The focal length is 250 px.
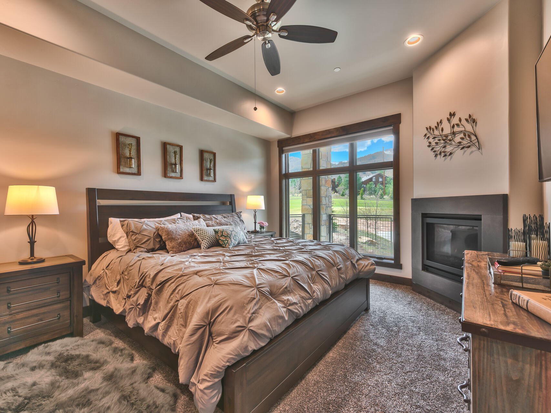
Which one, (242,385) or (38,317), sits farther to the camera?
(38,317)

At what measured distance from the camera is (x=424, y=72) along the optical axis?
321 centimetres

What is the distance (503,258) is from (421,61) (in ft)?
9.33

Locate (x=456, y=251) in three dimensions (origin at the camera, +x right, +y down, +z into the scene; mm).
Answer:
(2146, 538, 2982)

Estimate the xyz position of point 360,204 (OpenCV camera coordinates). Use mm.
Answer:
(1463, -42, 4305)

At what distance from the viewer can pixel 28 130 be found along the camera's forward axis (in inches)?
90.6

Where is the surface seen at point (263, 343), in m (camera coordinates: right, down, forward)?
(-0.07, 0.73, 1.31)

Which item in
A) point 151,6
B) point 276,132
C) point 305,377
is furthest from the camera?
point 276,132

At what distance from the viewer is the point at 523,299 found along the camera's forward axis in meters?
0.85

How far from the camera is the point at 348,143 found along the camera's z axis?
4366 mm

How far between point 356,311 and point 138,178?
119 inches

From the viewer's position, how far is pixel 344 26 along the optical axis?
2.53 meters

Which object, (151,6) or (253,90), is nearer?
(151,6)

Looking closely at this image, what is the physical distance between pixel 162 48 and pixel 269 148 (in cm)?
289

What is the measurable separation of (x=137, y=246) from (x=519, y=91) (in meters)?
3.95

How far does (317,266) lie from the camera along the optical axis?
2027mm

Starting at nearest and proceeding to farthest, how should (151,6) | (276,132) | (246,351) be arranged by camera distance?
(246,351) → (151,6) → (276,132)

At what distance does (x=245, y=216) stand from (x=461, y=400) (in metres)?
3.77

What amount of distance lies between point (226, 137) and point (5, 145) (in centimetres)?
274

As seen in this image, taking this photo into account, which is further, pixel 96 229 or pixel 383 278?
pixel 383 278

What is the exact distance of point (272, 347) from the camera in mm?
1401

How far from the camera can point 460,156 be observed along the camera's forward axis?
110 inches

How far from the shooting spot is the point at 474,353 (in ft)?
2.49
